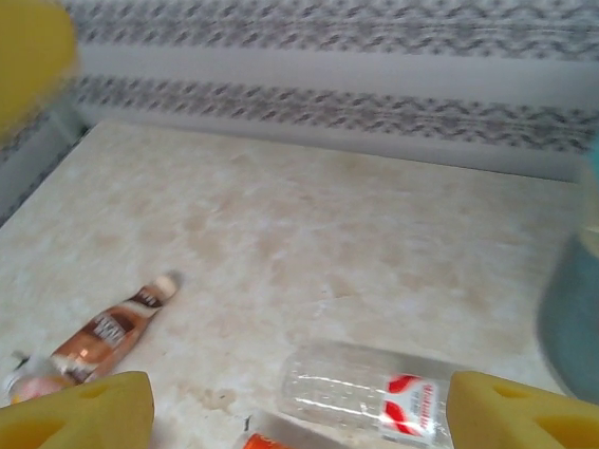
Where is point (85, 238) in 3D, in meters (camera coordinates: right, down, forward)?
(-0.347, 0.022, 0.667)

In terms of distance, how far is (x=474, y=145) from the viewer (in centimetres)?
61.1

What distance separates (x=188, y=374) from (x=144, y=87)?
52.1 cm

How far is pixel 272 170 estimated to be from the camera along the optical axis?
69.1cm

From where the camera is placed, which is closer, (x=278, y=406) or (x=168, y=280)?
(x=278, y=406)

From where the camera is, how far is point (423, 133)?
62.5 centimetres

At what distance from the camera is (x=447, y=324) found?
48.3cm

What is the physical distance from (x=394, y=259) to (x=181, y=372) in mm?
305

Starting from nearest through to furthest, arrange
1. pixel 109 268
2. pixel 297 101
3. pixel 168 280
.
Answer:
pixel 168 280, pixel 109 268, pixel 297 101

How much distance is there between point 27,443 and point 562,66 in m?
0.591

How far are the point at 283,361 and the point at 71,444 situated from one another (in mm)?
444

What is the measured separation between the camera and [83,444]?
0.065 metres

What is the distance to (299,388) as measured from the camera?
46.4 centimetres

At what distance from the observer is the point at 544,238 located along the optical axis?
20.98 inches

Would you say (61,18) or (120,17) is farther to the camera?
(120,17)

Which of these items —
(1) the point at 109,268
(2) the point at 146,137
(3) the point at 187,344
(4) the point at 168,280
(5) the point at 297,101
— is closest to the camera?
(3) the point at 187,344

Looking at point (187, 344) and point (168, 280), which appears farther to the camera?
point (168, 280)

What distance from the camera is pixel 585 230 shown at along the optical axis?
258 mm

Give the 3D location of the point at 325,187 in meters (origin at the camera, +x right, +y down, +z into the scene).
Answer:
(0.041, -0.057, 0.648)

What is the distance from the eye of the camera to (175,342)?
1.723ft

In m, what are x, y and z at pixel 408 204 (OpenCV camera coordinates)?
(0.157, -0.029, 0.601)

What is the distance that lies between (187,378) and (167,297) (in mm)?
113

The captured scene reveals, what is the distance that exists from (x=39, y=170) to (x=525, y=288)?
0.896m
